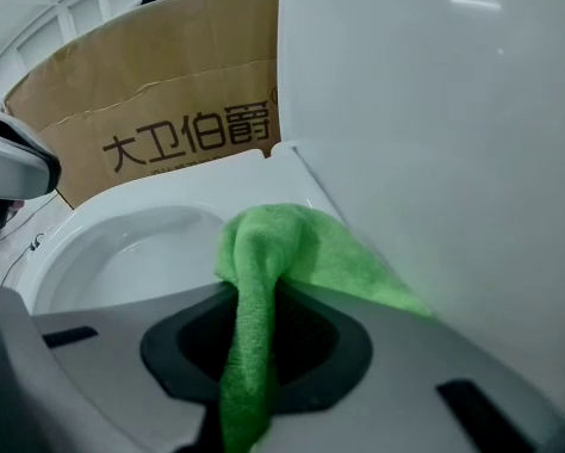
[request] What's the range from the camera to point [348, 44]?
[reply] 6.7 cm
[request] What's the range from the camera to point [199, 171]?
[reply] 22.2 cm
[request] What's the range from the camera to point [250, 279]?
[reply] 9.5 cm
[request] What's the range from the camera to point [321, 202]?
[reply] 15.1 cm
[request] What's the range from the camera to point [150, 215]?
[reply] 20.6 cm
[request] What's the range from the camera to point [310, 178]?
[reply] 16.8 cm
